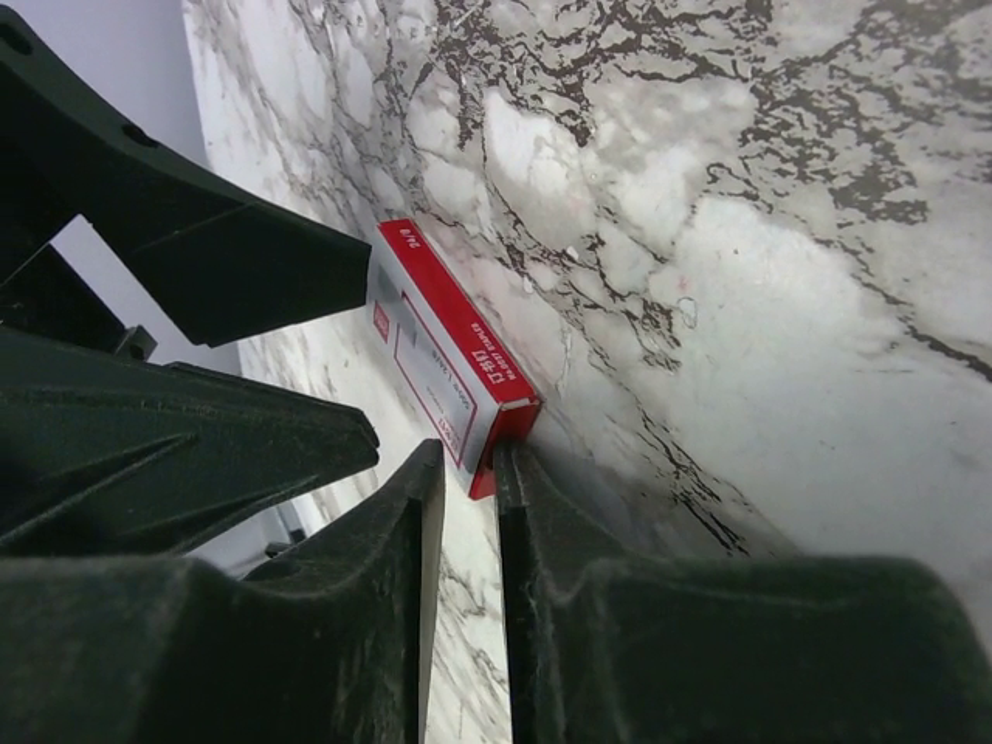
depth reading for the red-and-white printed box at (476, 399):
14.3 centimetres.
